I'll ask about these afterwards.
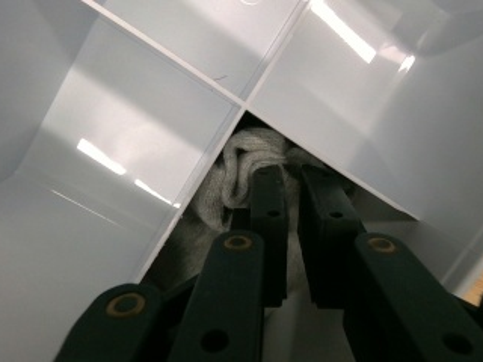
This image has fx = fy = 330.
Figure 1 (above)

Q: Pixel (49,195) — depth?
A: 5.3 in
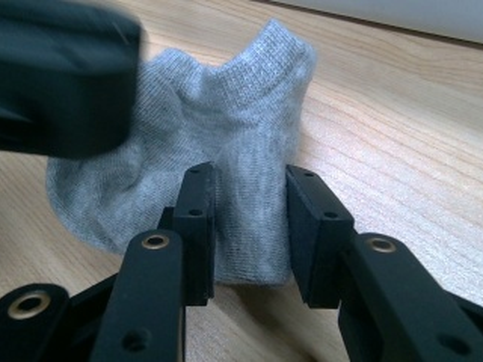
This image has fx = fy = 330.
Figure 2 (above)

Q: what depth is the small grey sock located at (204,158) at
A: 4.1 in
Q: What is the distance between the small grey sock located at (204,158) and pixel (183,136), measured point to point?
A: 0.4 in
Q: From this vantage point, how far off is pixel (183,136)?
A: 4.1 in
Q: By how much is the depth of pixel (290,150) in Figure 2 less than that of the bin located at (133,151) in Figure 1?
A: 1.3 in
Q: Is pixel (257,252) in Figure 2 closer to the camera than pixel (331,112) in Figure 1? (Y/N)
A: Y
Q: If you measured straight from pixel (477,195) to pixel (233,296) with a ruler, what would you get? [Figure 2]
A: 3.3 in
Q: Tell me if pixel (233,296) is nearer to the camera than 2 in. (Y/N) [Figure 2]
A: N
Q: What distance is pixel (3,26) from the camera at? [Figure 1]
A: 3.3 in
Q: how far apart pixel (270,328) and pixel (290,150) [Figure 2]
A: 2.1 in
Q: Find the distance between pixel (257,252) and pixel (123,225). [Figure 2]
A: 1.6 in
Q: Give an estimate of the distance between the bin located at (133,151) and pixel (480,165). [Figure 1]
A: 4.7 in
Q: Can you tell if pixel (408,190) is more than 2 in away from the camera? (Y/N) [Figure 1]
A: Y
